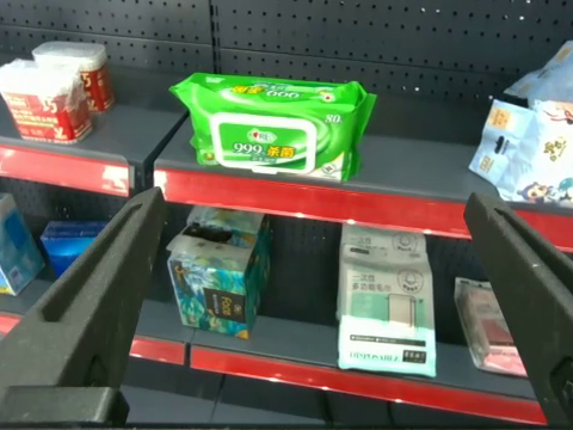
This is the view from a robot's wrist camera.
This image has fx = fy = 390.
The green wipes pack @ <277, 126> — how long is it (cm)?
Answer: 18.5
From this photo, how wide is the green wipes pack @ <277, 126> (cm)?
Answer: 10.3
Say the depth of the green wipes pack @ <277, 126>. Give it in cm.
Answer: 40.9
